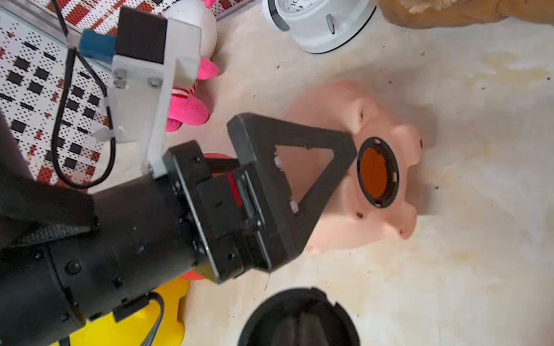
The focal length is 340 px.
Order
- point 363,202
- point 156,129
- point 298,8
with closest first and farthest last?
point 156,129, point 363,202, point 298,8

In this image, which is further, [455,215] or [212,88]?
[212,88]

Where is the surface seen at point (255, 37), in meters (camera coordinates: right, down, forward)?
(-0.030, -0.186, 0.485)

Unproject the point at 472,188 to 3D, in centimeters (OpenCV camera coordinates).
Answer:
(14.2, 1.0, 23.6)

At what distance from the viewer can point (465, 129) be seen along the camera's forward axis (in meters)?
0.252

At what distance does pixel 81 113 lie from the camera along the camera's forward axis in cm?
74.8

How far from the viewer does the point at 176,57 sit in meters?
0.196

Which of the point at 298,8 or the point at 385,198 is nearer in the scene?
the point at 385,198

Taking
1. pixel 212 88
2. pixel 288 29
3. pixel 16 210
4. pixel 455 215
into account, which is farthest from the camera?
pixel 212 88

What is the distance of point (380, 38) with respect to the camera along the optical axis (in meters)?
0.335

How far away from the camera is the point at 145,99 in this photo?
19.2 cm

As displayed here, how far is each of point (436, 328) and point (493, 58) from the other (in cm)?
19.7

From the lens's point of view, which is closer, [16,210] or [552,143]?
[16,210]

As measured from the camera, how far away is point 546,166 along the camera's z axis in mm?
211

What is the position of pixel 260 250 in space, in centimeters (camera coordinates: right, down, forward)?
(-0.7, 3.3, 15.9)

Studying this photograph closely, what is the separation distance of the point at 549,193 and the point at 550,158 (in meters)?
0.023

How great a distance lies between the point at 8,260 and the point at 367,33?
1.118 feet

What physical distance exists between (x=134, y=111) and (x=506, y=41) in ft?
0.911

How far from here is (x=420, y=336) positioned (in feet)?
0.751

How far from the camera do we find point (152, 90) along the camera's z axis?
0.193 m

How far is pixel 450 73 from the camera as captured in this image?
0.902 ft

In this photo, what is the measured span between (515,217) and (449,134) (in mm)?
76

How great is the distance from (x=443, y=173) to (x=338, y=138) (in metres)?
0.111
